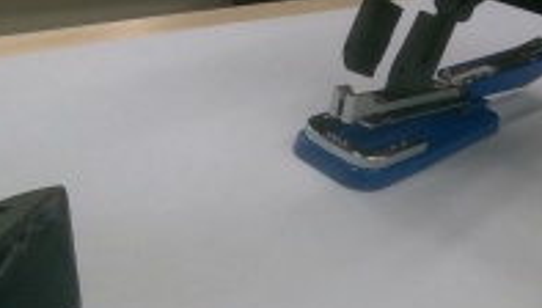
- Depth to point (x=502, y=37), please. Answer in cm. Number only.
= 56.4
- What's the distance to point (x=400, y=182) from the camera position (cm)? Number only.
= 30.2
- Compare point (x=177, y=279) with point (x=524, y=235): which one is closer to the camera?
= point (x=177, y=279)
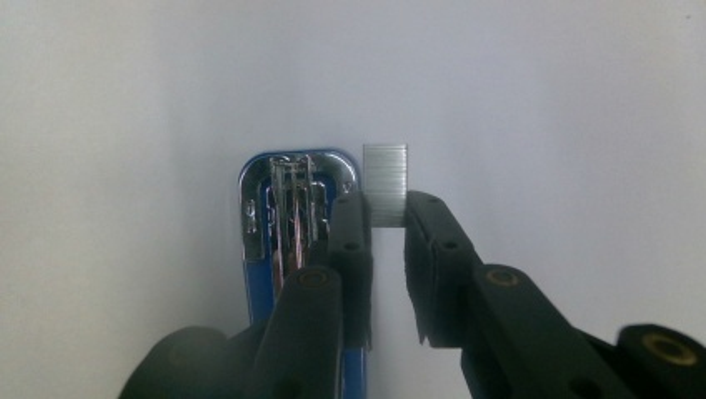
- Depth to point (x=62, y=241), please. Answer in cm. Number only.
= 17.1
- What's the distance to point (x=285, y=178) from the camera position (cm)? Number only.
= 15.8
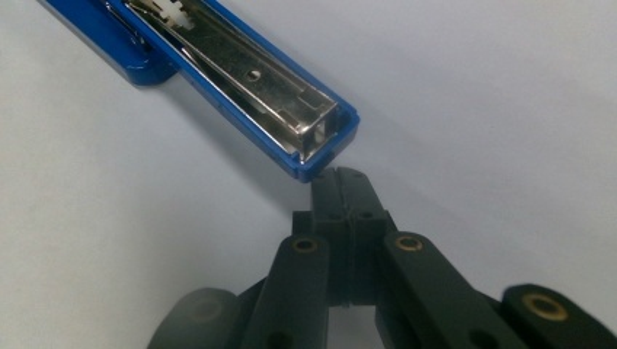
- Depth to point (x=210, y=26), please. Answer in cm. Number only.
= 9.8
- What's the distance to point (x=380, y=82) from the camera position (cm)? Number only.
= 13.1
